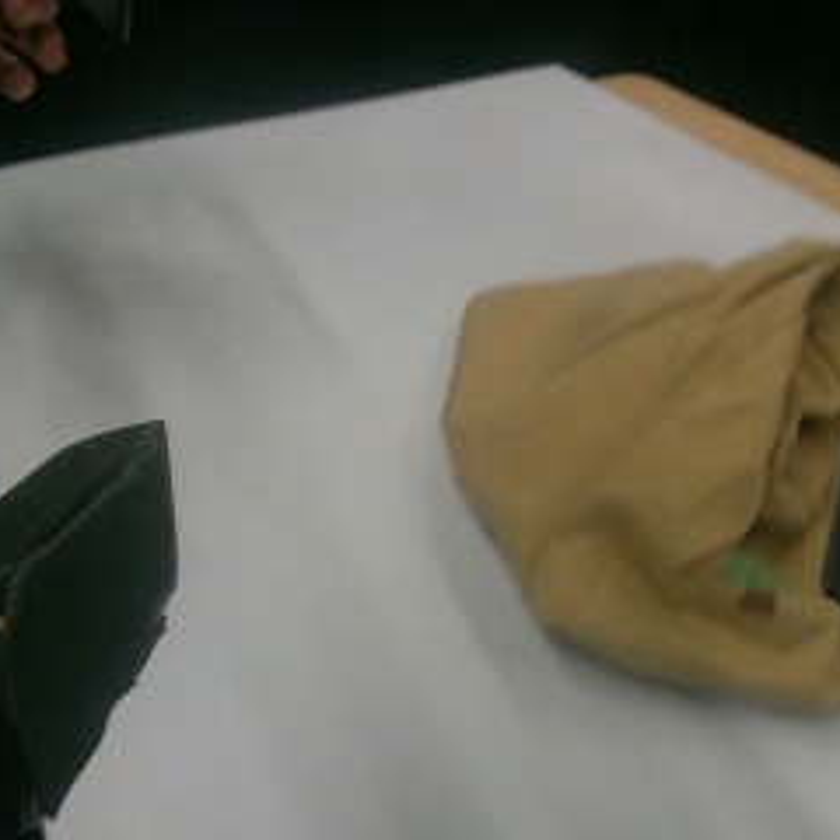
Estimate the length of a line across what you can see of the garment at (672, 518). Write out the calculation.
Real span ≈ 13.3 cm
Endpoints: (646, 672), (715, 268)
Apparent span = √((715 − 646)² + (672 − 268)²) = 410 px
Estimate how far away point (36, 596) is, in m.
0.063
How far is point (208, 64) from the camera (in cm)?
81.2
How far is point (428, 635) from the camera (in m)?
0.256
